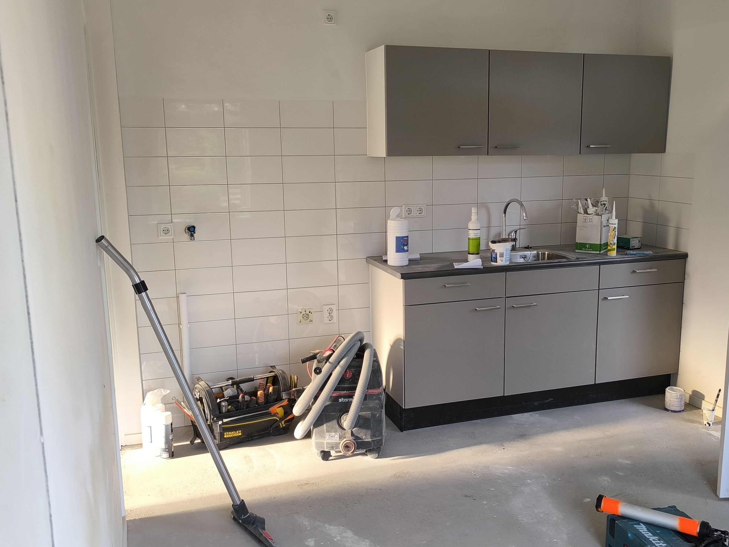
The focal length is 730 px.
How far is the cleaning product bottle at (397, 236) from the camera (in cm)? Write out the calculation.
Opposite edges: (397, 206), (397, 266)
True size ≈ 33.0 cm
Size in the image = 266 - 206 = 60 px
Distance = focal length · true size / size in the image = 730 · 33.0 / 60 = 401.5 cm
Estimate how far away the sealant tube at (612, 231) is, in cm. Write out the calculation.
Opposite edges: (614, 200), (611, 255)
True size ≈ 32.6 cm
Size in the image = √((614 - 611)² + (255 - 200)²) = 55 px
Distance = focal length · true size / size in the image = 730 · 32.6 / 55 = 432.7 cm
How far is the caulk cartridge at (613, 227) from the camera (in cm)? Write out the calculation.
Opposite edges: (614, 200), (611, 255)
True size ≈ 32.6 cm
Size in the image = √((614 - 611)² + (255 - 200)²) = 55 px
Distance = focal length · true size / size in the image = 730 · 32.6 / 55 = 432.7 cm
